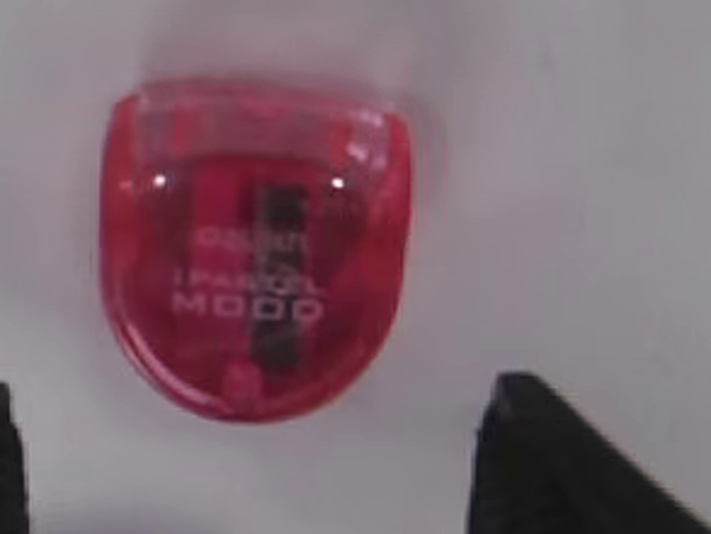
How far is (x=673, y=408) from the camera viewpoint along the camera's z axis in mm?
172

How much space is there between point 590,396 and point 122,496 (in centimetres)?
6.9

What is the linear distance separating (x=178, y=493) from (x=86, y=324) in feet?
0.10

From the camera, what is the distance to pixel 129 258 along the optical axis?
137 mm

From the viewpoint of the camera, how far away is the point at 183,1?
0.14m

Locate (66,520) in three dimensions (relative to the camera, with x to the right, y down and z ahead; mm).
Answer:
(-43, 38, 178)

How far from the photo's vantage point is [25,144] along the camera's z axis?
0.15 meters

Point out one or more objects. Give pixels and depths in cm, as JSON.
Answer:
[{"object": "red translucent plastic pencil sharpener", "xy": [256, 248], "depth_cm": 13.7}]

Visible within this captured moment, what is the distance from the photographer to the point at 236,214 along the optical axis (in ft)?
0.44

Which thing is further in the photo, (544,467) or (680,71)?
(680,71)

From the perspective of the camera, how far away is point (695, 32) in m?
0.15

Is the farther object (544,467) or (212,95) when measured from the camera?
(212,95)

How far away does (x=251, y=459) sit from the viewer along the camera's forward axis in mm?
174

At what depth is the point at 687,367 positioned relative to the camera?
0.17m

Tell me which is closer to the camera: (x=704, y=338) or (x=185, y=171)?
(x=185, y=171)

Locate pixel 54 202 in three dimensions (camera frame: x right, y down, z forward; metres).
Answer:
(-0.039, -0.008, 0.153)

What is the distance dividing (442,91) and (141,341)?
0.158 ft
